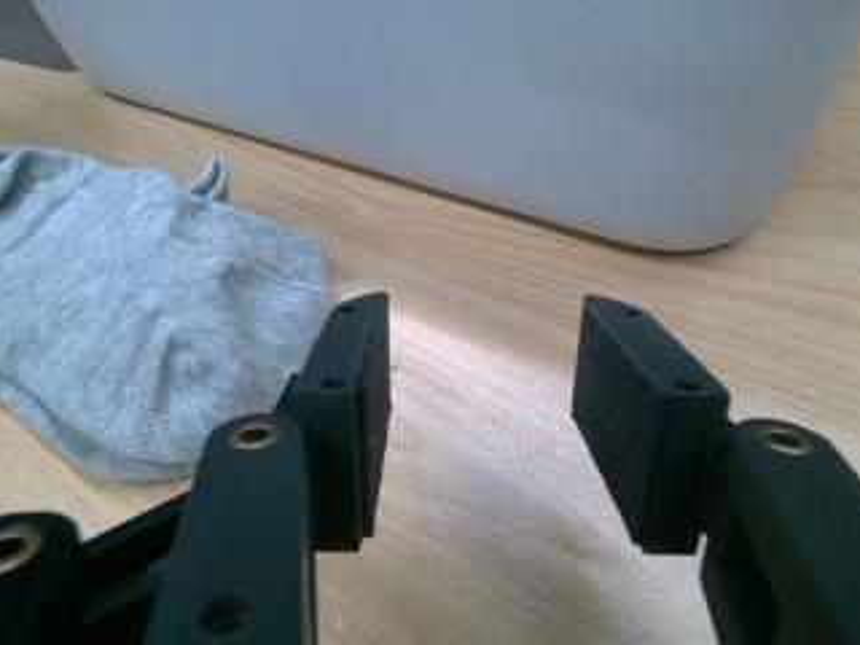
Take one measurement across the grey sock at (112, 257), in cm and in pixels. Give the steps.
Actual size: about 8.0 cm
Edges: (4, 399), (172, 180)
Size in the image = sqrt((172 - 4)^2 + (399 - 180)^2) = 276 px
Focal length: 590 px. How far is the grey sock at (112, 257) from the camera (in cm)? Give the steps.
Depth = focal length * actual size / size in the image = 590 * 8.0 / 276 = 17.1 cm
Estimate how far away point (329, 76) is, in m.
0.172
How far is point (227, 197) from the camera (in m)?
0.204
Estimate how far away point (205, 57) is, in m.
0.197
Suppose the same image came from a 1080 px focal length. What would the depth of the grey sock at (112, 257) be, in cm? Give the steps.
Depth = focal length * actual size / size in the image = 1080 * 8.0 / 276 = 31.3 cm
